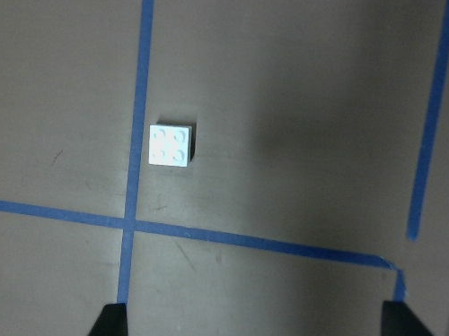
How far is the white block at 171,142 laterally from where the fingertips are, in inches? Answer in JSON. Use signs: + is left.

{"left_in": 2}

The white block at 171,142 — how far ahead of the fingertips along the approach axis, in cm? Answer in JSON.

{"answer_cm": 19}

